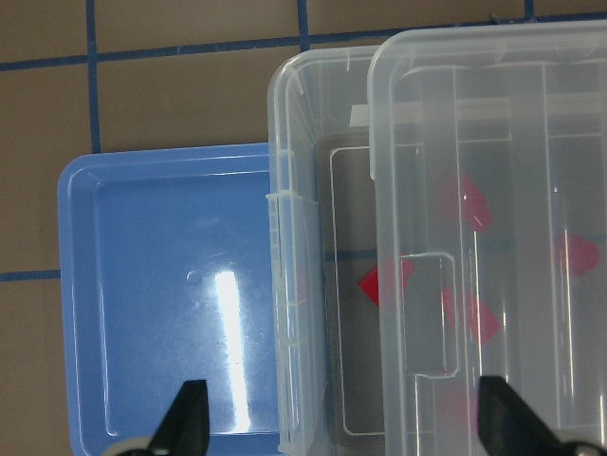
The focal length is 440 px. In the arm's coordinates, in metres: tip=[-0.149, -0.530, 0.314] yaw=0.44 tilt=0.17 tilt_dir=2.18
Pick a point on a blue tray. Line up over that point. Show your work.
Blue tray: pixel (165, 239)
Going straight down, the gripper lands at: (329, 299)
Offset right in the picture ≈ -0.180 m
Offset up in the picture ≈ 0.067 m
Picture right, in the arm's axes = (cos(yaw), sin(yaw)) = (cos(0.44), sin(0.44)) = (0.905, 0.426)
Picture up, in the arm's axes = (-sin(yaw), cos(yaw)) = (-0.426, 0.905)
Move = offset right · picture right + offset up · picture up = -0.180 · (0.905, 0.426) + 0.067 · (-0.426, 0.905) = (-0.191, -0.016) m
Goal = tip + move = (-0.149, -0.530) + (-0.191, -0.016) = (-0.340, -0.546) m
Distance to move = √((-0.191)² + (-0.016)²) = 0.192 m
Lined up before the move (within 0.02 m)? 0.192 ≥ 0.02, so no
